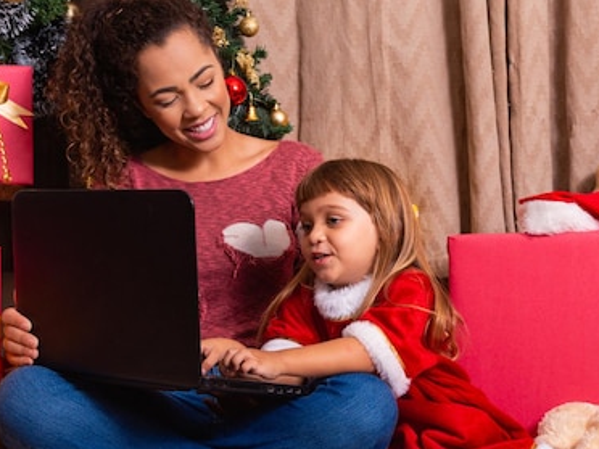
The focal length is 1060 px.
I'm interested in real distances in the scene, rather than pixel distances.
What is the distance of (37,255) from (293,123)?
0.89m

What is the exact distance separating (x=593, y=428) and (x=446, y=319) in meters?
0.32

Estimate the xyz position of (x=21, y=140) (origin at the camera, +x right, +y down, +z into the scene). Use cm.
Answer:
(-54, -16, 207)

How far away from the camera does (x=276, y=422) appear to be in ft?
5.05

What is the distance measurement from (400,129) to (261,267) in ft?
1.82

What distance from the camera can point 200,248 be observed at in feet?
6.05

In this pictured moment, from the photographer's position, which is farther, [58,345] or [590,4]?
[590,4]

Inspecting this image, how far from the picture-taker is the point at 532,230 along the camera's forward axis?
1852 millimetres

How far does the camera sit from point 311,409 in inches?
59.3

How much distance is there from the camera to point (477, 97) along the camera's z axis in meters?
2.14

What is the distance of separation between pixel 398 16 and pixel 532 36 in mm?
283

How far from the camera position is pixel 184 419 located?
1.63 metres

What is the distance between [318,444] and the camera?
151 cm

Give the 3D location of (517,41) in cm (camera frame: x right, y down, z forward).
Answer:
(44, -37, 213)

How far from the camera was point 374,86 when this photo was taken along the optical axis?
2.24m

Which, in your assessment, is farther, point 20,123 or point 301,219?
point 20,123

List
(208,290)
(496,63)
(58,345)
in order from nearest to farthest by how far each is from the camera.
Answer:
(58,345) → (208,290) → (496,63)

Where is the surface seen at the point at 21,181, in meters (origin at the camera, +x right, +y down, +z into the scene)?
(-0.53, -0.08, 2.06)

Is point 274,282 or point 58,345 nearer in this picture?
point 58,345

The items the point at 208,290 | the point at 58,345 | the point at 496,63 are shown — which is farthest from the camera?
the point at 496,63

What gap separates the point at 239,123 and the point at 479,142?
1.60ft

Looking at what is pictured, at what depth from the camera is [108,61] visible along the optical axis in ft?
6.28

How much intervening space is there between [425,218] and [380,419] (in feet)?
2.50
